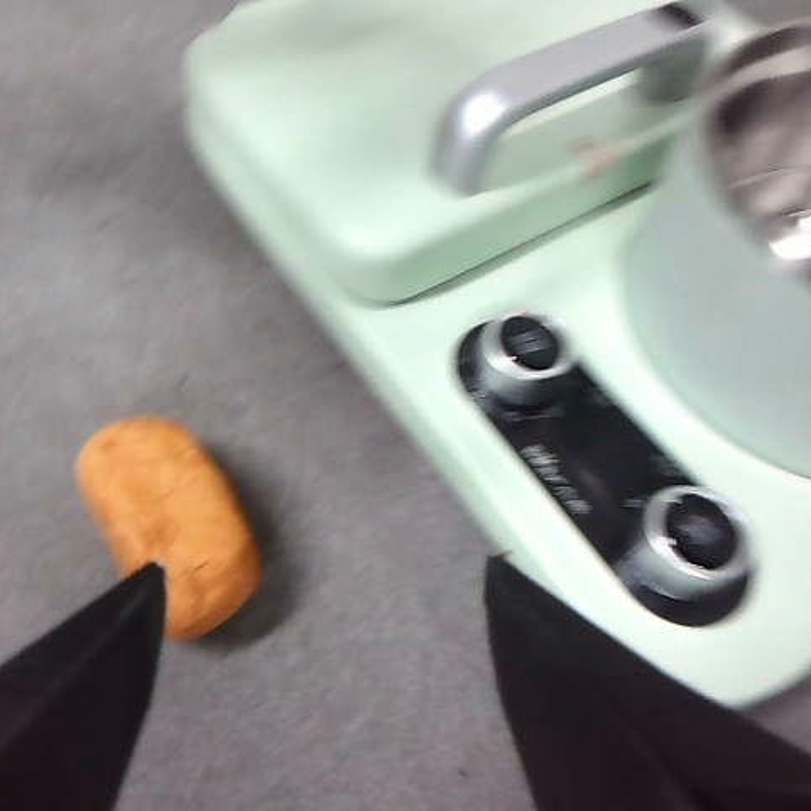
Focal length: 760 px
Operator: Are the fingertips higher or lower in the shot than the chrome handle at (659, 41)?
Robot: In the shot, the fingertips appear lower than the chrome handle at (659, 41).
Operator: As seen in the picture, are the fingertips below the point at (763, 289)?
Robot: Yes.
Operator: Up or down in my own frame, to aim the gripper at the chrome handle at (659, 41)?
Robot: It's up in the gripper's frame.
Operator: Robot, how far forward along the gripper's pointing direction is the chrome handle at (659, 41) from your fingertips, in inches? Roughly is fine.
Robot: That'd be 9 in.
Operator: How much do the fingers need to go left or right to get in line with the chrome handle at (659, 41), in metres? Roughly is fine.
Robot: That's 0.13 m right.
